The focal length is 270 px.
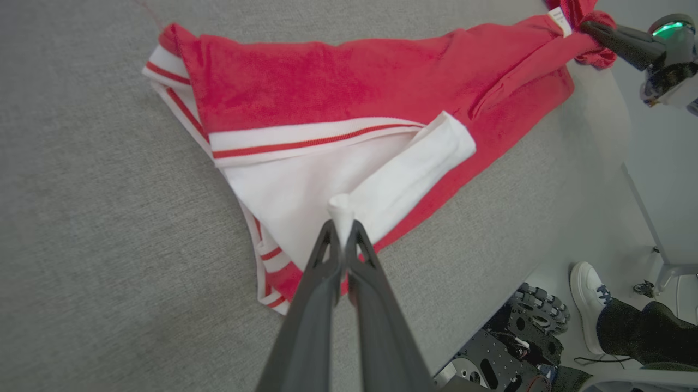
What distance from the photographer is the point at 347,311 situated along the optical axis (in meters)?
0.183

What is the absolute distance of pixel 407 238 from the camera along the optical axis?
8.63 inches

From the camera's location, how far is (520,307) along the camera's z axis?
523 millimetres

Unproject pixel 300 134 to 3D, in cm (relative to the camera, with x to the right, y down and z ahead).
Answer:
(-3.1, -4.8, 16.9)

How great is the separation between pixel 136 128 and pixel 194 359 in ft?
0.449

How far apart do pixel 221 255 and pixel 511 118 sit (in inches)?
11.89

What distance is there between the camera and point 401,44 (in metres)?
0.217

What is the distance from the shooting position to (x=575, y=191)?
0.341 m

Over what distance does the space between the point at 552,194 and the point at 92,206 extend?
42.5 centimetres

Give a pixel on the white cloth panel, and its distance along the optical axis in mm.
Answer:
[305, 184], 163 mm

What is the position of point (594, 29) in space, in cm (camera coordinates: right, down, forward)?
(27.4, -20.2, 27.7)

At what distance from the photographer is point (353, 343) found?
0.187 m

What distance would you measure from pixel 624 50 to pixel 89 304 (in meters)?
0.490

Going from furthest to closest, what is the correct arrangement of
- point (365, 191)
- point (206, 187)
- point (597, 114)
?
point (597, 114) → point (206, 187) → point (365, 191)

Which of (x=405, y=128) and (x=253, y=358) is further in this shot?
(x=405, y=128)

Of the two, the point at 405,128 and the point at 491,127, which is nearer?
the point at 405,128

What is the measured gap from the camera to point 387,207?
5.31 inches

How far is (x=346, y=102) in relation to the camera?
7.26 inches
